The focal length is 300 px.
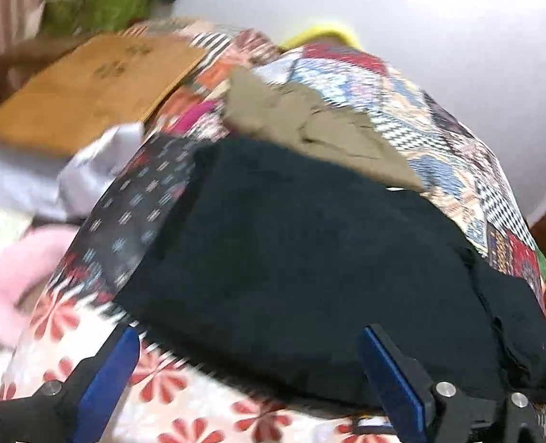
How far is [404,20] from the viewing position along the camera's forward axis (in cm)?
117.5

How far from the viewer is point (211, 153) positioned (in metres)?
0.244

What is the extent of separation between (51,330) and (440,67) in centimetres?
187.6

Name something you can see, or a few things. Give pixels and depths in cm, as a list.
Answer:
- dark pants (334, 284): 19.6 cm

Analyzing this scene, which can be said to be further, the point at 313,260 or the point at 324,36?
the point at 324,36

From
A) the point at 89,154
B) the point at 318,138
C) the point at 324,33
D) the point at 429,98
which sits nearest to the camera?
the point at 89,154

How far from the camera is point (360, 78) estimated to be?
667 millimetres

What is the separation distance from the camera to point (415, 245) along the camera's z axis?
0.797 ft

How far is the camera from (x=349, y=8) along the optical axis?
3.931ft

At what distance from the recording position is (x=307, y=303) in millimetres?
183

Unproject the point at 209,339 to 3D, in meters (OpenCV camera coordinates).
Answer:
(-0.036, 0.067, 0.156)

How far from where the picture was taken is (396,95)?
67.6 centimetres

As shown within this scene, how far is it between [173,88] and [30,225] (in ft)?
1.245

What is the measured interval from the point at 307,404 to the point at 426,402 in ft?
0.442

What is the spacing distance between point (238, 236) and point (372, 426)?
165 mm

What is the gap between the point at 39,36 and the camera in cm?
68.3

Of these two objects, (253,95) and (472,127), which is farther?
(472,127)

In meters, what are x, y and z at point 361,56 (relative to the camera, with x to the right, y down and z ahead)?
(0.264, -0.484, 0.738)
